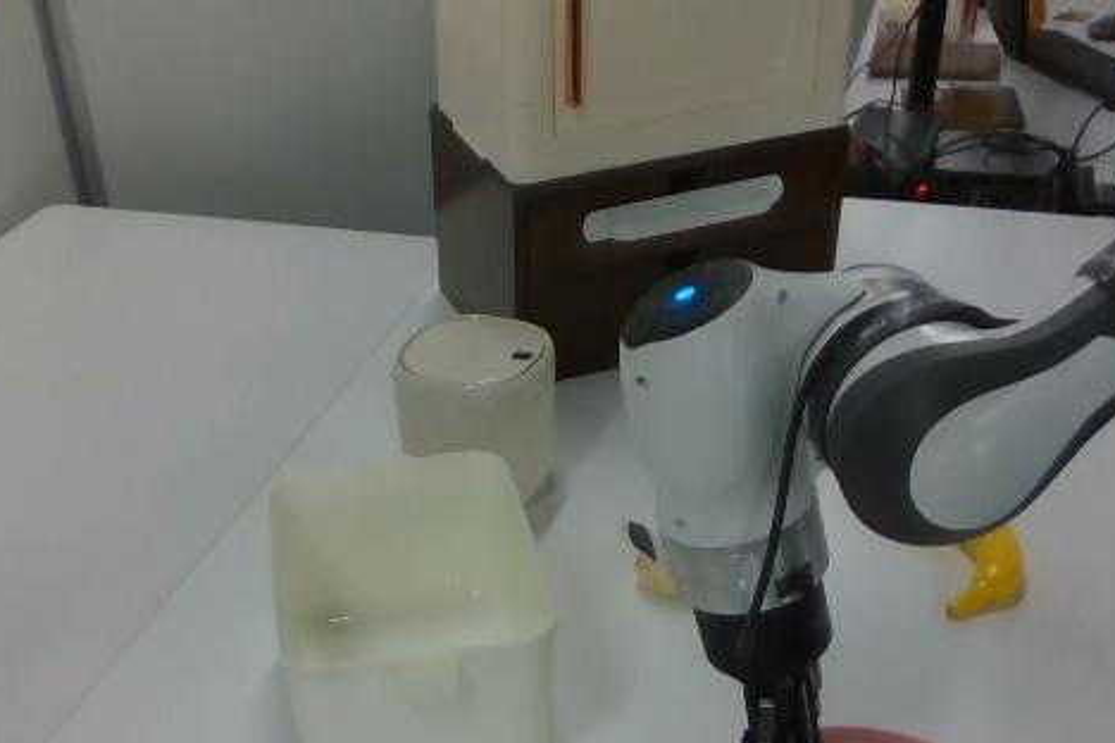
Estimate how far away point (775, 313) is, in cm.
71.9
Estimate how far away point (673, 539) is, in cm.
78.7
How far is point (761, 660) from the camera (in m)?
0.815
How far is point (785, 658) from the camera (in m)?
0.813
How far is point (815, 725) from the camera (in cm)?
91.7
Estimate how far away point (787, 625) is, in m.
0.802
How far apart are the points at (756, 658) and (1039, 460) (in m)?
0.206
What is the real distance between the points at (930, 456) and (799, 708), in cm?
23.9
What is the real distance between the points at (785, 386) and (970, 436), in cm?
11.2
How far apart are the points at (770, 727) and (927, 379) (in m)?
0.251
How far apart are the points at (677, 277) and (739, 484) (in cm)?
11.1
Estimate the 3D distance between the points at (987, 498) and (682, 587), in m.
0.191
